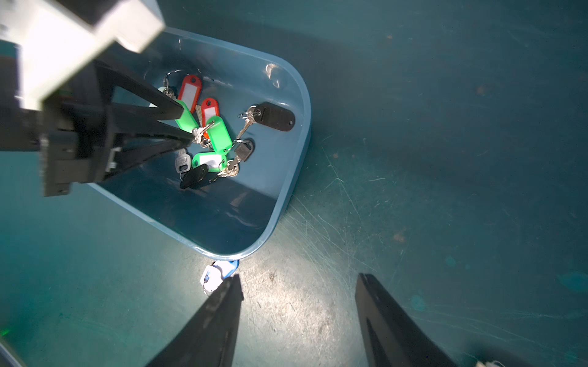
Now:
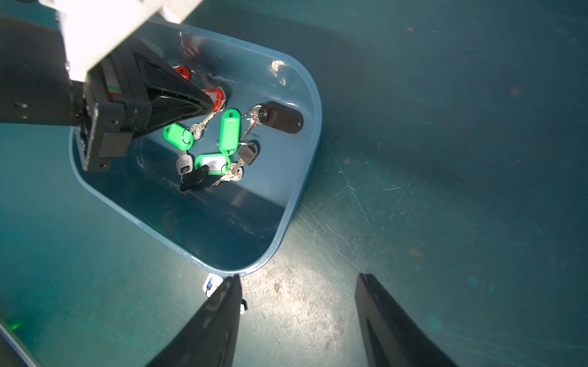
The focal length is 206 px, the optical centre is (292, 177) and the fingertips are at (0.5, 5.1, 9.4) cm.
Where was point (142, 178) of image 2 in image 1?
[142, 176]
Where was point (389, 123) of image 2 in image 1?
[373, 120]
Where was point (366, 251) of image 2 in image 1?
[354, 238]
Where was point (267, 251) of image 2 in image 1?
[261, 237]
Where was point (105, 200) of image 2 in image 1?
[108, 194]
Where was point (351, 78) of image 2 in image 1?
[337, 80]
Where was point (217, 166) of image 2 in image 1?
[214, 164]
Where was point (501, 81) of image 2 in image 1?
[469, 82]
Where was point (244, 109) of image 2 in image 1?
[240, 110]
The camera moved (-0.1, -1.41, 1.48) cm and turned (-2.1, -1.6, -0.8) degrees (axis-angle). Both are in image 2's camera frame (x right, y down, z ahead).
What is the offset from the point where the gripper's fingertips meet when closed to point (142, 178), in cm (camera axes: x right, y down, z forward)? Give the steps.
Match in image 1: (142, 176)
Lens distortion: small
Without the rotation = (142, 176) rotated by (2.1, 1.6, 0.8) degrees = (151, 167)
Shift in y = 167 − 178 = -11 px
Pixels from centre = 167 − 177 = -10 px
Depth = (focal length × move down − pixels from centre × move ahead) ÷ shift = (206 × (-1.41) − (-10) × 1.48) ÷ (-11) = (-290.46 − (-14.8)) ÷ (-11) = -275.66 ÷ (-11) = 25.1 cm
Right of the camera = (x − centre x) × depth ÷ focal length = (142 − 292) × 25.1 ÷ 206 = -18.3 cm
Down from the camera = (y − centre y) × depth ÷ focal length = (178 − 177) × 25.1 ÷ 206 = 0.1 cm
From the fingertips = (right, down, depth) − fingertips = (-18.3, 0.1, 25.1) − (0.5, 5.1, 9.4) = (-18.8, -5.0, 15.7) cm
Would closing now pinch that exact spot? no
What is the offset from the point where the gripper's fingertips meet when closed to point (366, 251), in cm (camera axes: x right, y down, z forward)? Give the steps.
Match in image 1: (354, 238)
Lens distortion: small
Without the rotation = (354, 238) rotated by (2.1, 1.6, 0.8) degrees = (359, 231)
Shift in y = 231 − 251 = -20 px
Pixels from centre = 231 − 177 = 54 px
Depth = (focal length × move down − pixels from centre × move ahead) ÷ shift = (206 × (-1.41) − 54 × 1.48) ÷ (-20) = (-290.46 − 79.92) ÷ (-20) = -370.38 ÷ (-20) = 18.5 cm
Right of the camera ≈ 6.6 cm
Down from the camera ≈ 6.2 cm
From the fingertips = (right, down, depth) − fingertips = (6.6, 6.2, 18.5) − (0.5, 5.1, 9.4) = (6.1, 1.1, 9.1) cm
Would closing now pinch that exact spot? no
